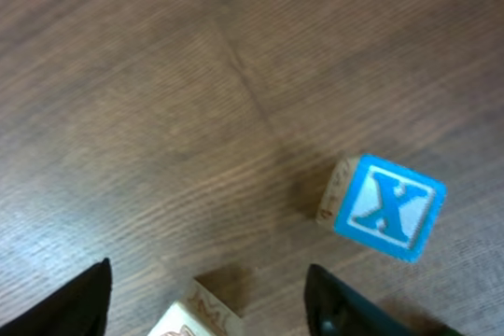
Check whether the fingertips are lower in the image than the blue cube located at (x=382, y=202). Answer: yes
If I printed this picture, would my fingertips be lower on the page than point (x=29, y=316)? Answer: no
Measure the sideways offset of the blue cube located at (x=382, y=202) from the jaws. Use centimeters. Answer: right 6.0
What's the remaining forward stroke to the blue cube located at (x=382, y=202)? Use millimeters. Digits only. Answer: 18
